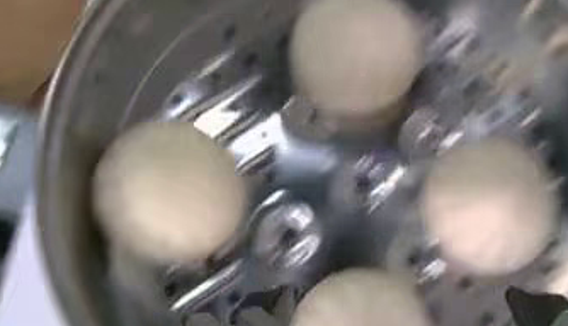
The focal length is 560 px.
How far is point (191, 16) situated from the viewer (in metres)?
0.342

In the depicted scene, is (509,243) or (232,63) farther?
(232,63)

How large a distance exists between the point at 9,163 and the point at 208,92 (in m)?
0.835

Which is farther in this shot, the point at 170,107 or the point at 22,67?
the point at 22,67

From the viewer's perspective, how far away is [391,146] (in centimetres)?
32.6

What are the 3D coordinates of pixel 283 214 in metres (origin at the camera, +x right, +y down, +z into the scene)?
(0.000, 0.029, 0.318)

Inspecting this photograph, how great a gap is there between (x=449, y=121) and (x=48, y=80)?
120.8 cm

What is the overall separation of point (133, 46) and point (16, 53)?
1.196 metres

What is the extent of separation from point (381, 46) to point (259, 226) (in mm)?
120

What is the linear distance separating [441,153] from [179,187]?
0.462 ft

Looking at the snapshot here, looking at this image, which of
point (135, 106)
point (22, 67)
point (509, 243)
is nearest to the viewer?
point (509, 243)

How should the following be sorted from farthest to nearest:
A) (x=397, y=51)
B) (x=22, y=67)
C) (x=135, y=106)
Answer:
(x=22, y=67)
(x=135, y=106)
(x=397, y=51)

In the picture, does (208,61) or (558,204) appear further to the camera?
(208,61)

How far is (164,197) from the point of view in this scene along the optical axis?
284 millimetres

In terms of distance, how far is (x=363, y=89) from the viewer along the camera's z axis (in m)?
0.306

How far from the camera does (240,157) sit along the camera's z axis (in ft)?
1.080

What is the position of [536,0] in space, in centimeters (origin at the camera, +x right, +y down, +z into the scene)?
(14.0, -9.1, 29.2)

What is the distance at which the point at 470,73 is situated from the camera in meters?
0.336

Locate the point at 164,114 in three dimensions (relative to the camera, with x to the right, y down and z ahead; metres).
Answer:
(-0.068, -0.028, 0.339)

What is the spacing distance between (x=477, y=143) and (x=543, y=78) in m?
0.067

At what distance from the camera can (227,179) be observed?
29.7 cm

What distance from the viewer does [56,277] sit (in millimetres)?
246

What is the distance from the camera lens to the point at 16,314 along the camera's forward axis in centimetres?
45.4
